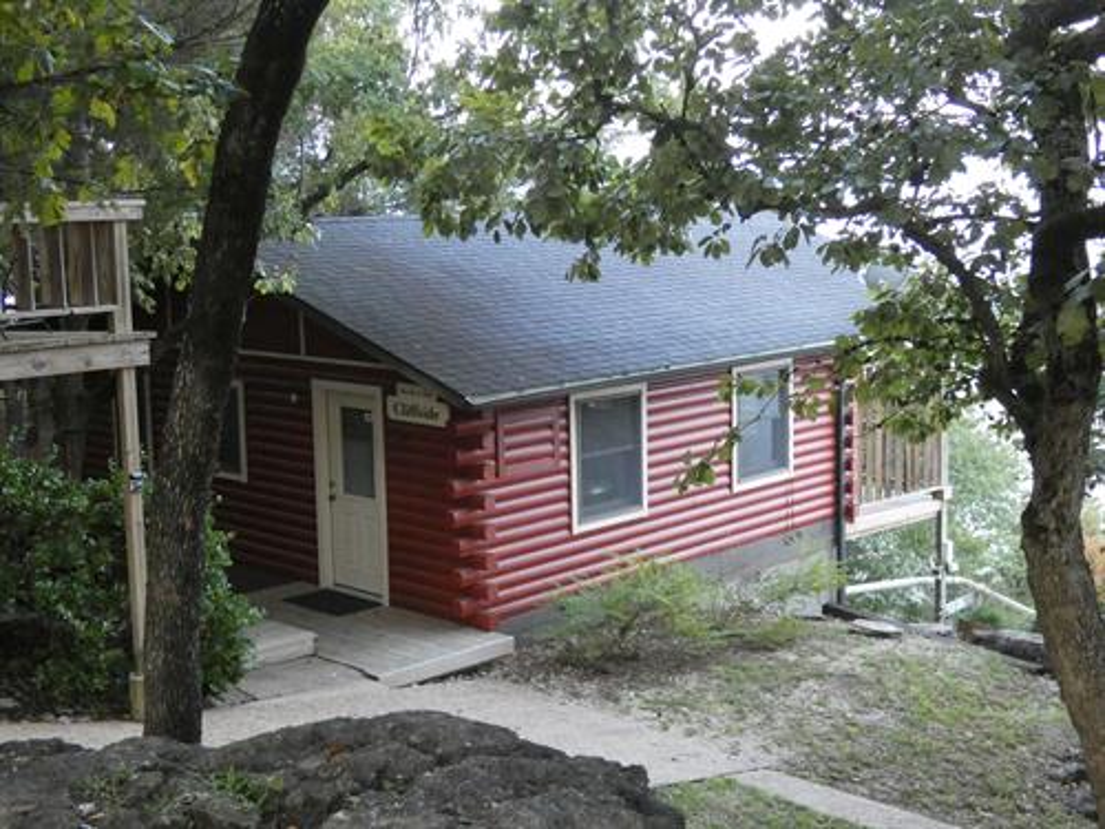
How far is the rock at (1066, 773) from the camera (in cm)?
943.0
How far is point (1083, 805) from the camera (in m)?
8.89
